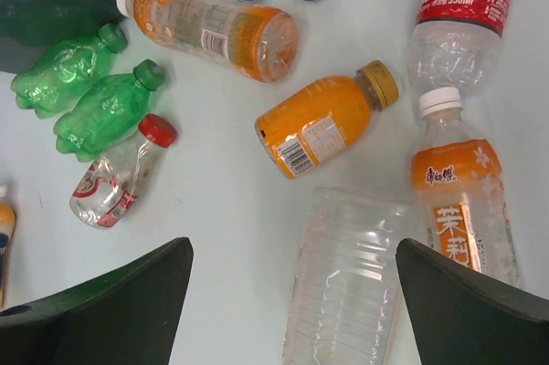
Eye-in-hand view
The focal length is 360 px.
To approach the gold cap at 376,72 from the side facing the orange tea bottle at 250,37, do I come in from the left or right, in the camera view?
left
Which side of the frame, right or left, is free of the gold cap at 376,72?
left
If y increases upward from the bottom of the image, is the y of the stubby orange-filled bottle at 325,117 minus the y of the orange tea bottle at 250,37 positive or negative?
negative
